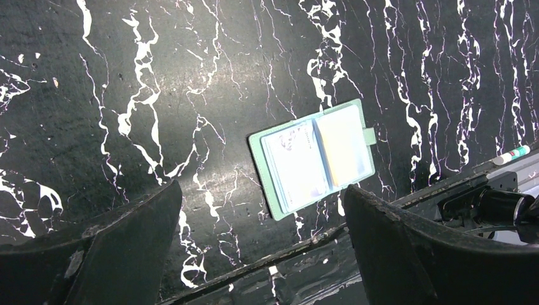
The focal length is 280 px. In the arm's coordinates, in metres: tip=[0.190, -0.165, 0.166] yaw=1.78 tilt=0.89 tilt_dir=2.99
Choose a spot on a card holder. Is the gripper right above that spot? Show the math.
Card holder: at (311, 152)
Spot straight below the gripper: (205, 163)
Gap right in the picture ~ 0.123 m
Gap up in the picture ~ 0.010 m
Picture right, in the arm's axes = (cos(yaw), sin(yaw)) = (cos(1.78), sin(1.78)) = (-0.208, 0.978)
Picture up, in the arm's axes = (-sin(yaw), cos(yaw)) = (-0.978, -0.208)
Move = gap right * picture right + gap up * picture up = 0.123 * (-0.208, 0.978) + 0.010 * (-0.978, -0.208) = (-0.035, 0.118) m
New position = tip + move = (0.190, -0.165) + (-0.035, 0.118) = (0.155, -0.047) m
Length of the move = sqrt((-0.035)**2 + 0.118**2) = 0.123 m
Lined up (within 0.02 m)? 0.123 >= 0.02, so no
